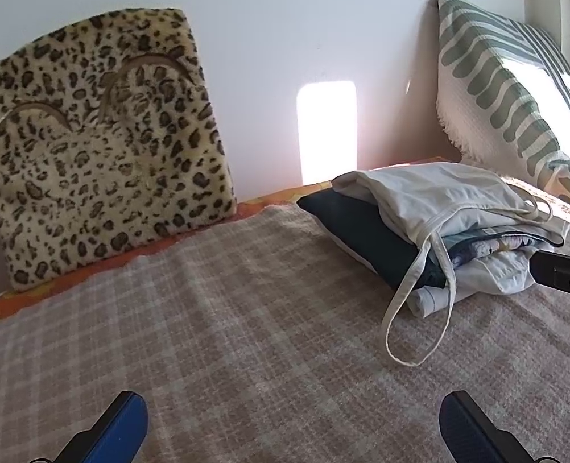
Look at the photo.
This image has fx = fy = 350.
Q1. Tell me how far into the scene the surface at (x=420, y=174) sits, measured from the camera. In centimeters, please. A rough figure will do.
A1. approx. 40 cm

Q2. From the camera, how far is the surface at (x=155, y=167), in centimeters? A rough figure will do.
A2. approx. 47 cm

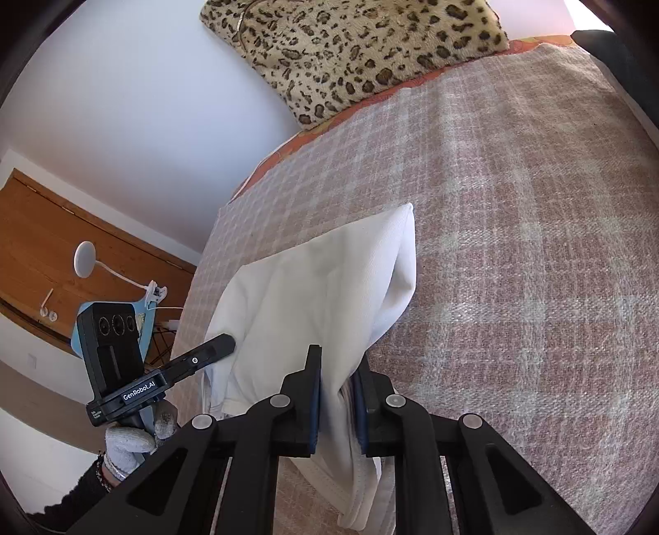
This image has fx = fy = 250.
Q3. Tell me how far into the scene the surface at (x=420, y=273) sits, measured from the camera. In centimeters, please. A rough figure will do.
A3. approx. 13 cm

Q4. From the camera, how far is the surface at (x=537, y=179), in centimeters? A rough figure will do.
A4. approx. 9 cm

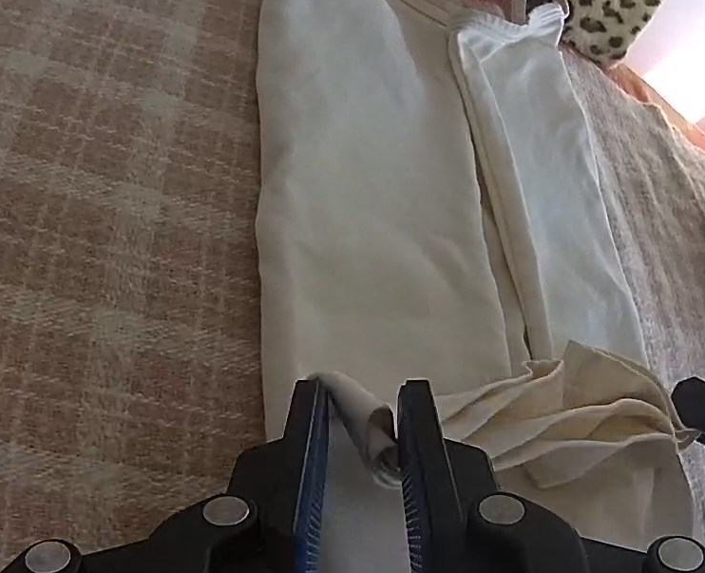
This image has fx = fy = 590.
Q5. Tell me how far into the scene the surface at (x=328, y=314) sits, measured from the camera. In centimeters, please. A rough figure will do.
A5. approx. 17 cm

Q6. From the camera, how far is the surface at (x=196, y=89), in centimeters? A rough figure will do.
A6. approx. 19 cm

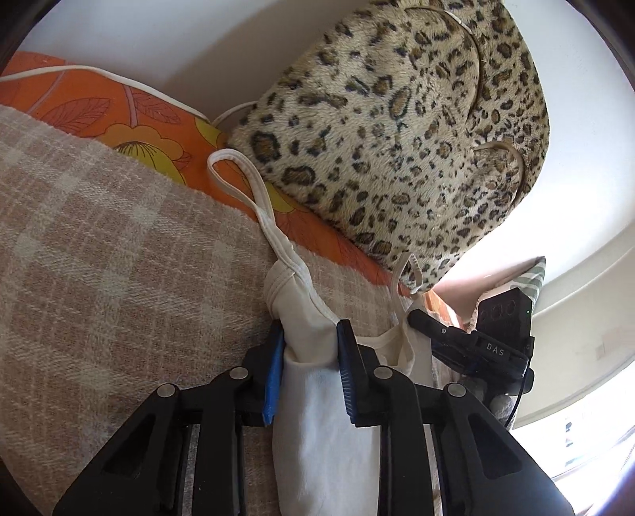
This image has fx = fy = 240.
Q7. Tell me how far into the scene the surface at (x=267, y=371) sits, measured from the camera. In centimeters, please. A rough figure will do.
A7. approx. 8 cm

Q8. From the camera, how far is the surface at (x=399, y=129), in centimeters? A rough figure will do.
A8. approx. 19 cm

